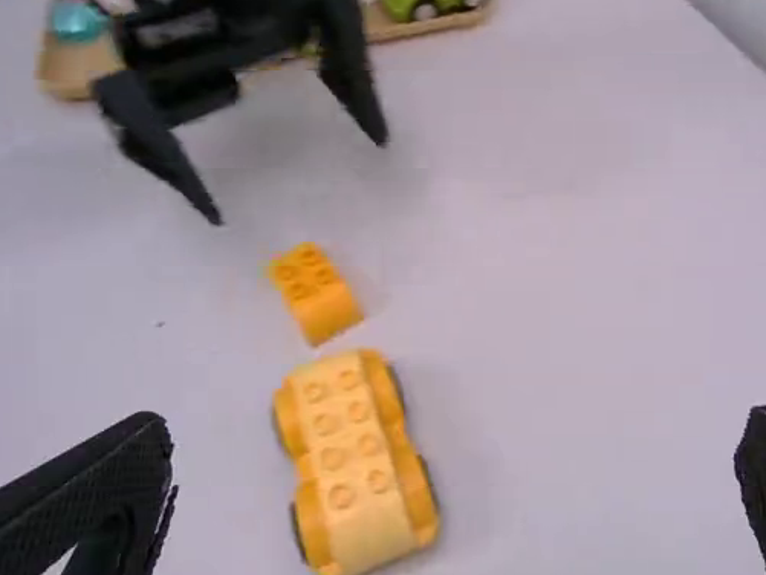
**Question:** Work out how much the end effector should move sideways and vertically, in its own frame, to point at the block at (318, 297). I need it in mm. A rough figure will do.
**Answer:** left by 75 mm / down by 105 mm

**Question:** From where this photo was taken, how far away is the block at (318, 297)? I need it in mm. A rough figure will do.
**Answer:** 326 mm

